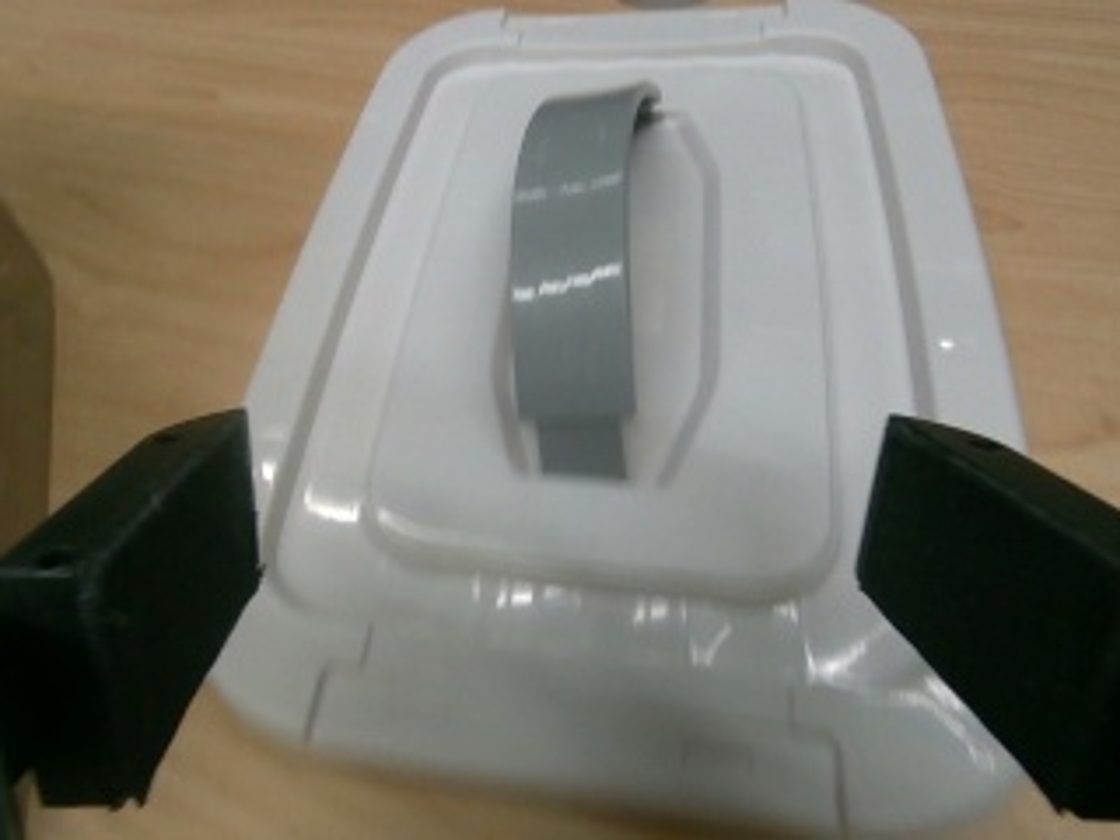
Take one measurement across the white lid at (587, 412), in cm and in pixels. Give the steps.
Physical size ≈ 17.2 cm
Edges: (248, 405), (1015, 422)
Size in the image = sqrt((1015 - 248)^2 + (422 - 405)^2) = 767 px
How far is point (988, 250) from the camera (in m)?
0.192
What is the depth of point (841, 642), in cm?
14.5
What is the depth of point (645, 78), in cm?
25.1
